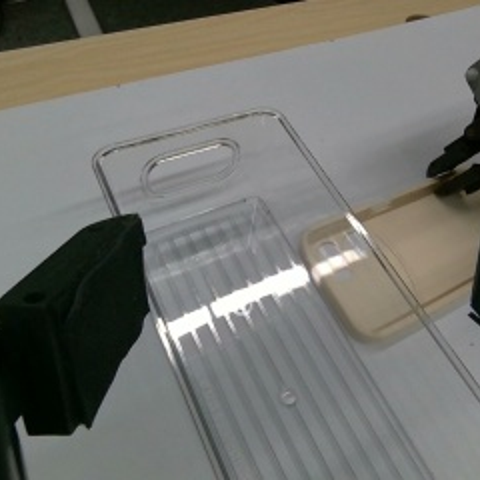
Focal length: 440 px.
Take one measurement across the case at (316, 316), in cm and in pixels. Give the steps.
Actual size ≈ 14.5 cm
Edges: (190, 407), (388, 265)
Apparent size = √((388 − 190)² + (407 − 265)²) = 244 px
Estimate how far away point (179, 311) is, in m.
0.241
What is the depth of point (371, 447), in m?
0.217
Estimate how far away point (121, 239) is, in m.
0.089
